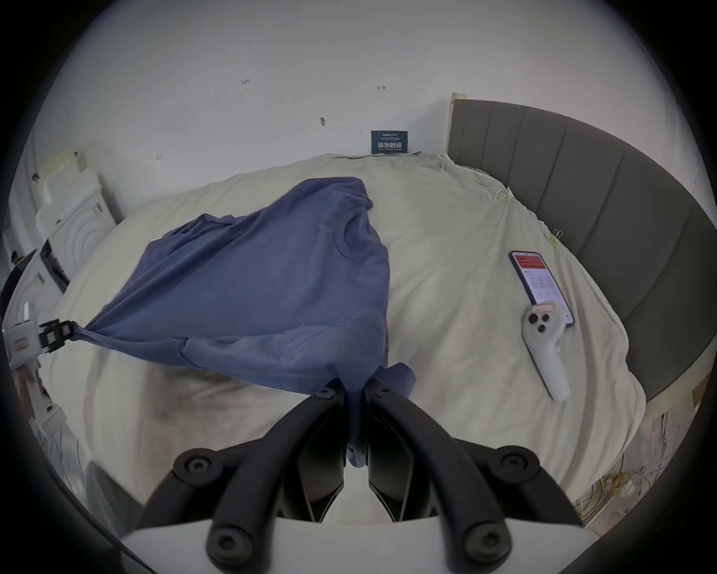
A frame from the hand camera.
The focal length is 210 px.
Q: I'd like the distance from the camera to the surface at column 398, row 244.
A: 34.4cm
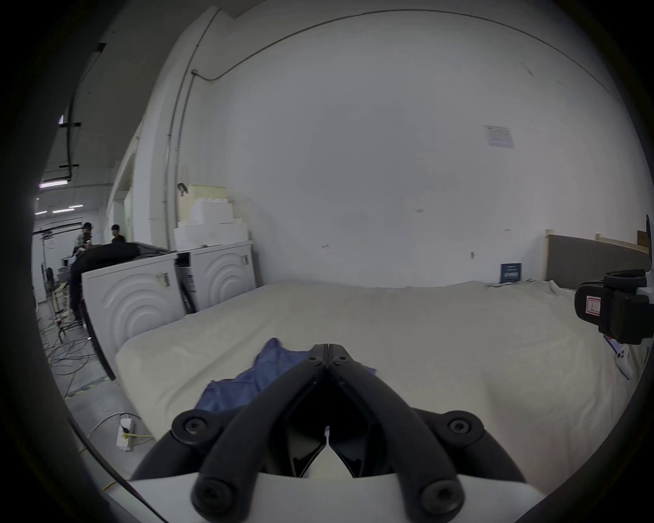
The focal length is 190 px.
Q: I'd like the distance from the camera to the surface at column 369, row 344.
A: 55.2cm
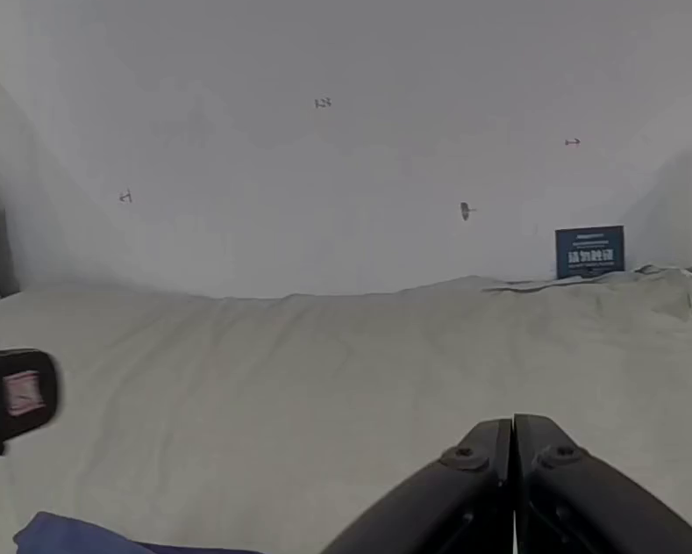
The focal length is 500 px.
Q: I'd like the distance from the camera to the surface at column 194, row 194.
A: 135.3cm
